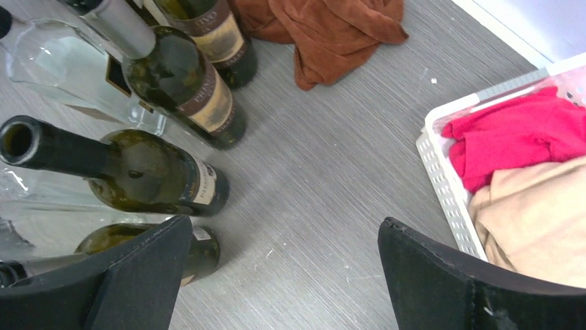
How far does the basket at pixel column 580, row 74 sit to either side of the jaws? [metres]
About 0.335 metres to the right.
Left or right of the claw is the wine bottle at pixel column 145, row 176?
Left!
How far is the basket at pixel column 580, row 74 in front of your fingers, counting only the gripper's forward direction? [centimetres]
Roughly 24.5 centimetres.
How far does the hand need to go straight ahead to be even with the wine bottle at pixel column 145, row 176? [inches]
It's 3.7 inches.
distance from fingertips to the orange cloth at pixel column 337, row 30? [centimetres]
37.8 centimetres.
